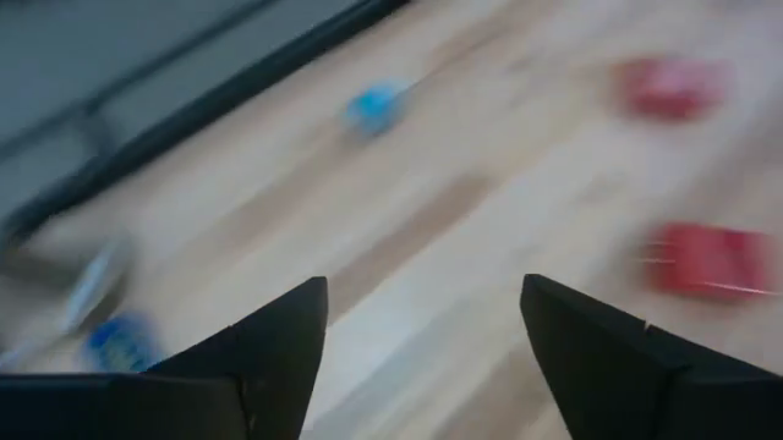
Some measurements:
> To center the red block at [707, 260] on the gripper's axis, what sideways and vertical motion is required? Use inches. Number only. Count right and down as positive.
7.6, 2.1
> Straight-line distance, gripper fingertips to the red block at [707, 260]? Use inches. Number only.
9.5
